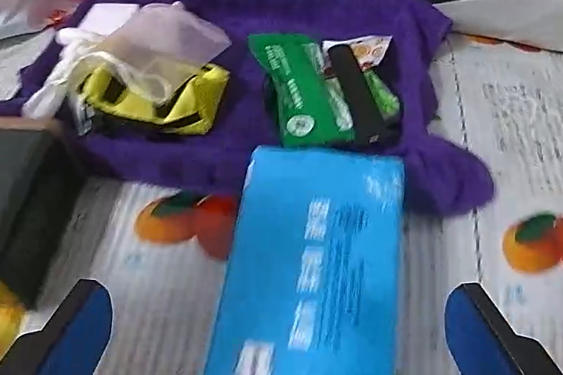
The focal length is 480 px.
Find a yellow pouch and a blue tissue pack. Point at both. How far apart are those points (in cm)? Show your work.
Yellow pouch: pixel (185, 97), depth ≈ 34.4 cm
Blue tissue pack: pixel (308, 291), depth ≈ 21.5 cm
Difference in the image plane ≈ 13.5 cm
Depth difference = 34.4 − 21.5 = 12.9 cm
Total distance = √(difference in the image plane² + depth difference²) = √(13.5² + 12.9²) = 18.7 cm
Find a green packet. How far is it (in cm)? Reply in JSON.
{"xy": [308, 93], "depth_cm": 33.2}
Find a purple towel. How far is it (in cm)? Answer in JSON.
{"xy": [166, 158], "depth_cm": 31.0}
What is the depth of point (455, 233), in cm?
29.1
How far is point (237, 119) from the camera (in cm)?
36.8
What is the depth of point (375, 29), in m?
0.408
